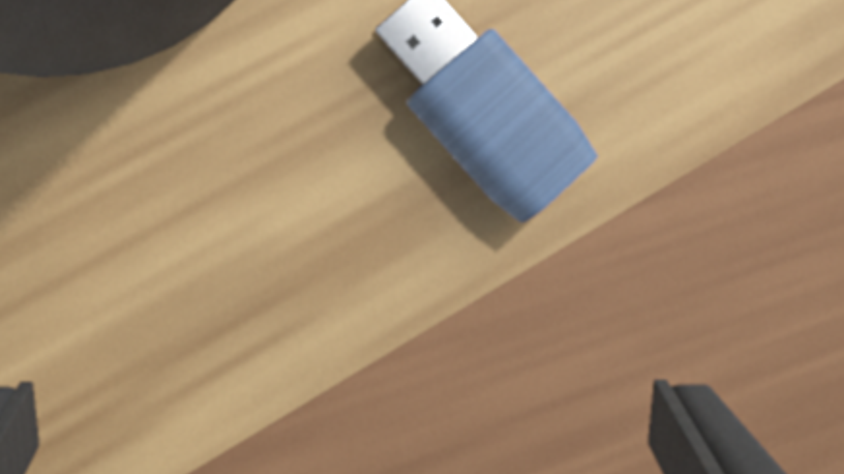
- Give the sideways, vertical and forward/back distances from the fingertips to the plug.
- right by 22 mm / up by 33 mm / forward by 33 mm
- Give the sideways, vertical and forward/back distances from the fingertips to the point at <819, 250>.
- right by 81 mm / up by 6 mm / forward by 40 mm
